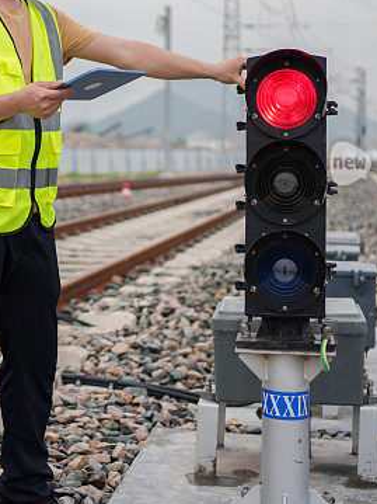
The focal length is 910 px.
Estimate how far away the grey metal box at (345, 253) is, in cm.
555.5
